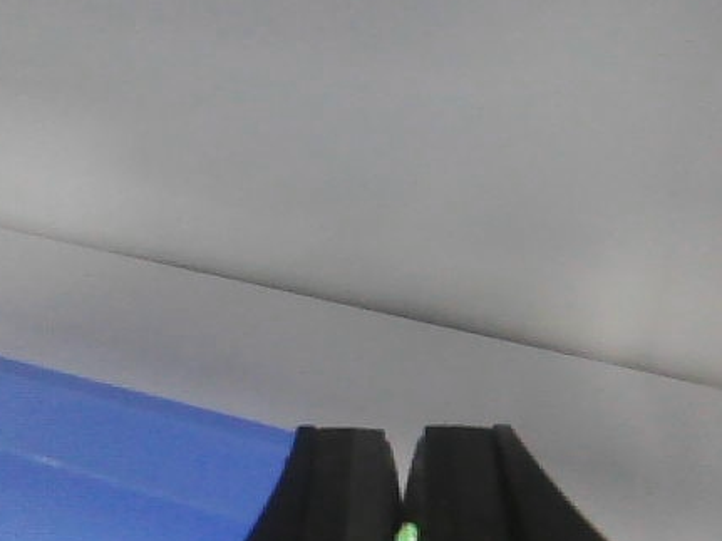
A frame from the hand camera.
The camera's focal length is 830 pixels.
Operator: Next, the distance between the point at (422, 230) and the point at (412, 339). I need it in inches. Number only.
Robot: 2.6
Operator: Compare the depth of the point at (262, 46) and the point at (349, 508); which is closer to the camera?
Robot: point at (349, 508)
Operator: What is the depth value of the point at (428, 436)? I need it in inches. Number only.
Robot: 4.4
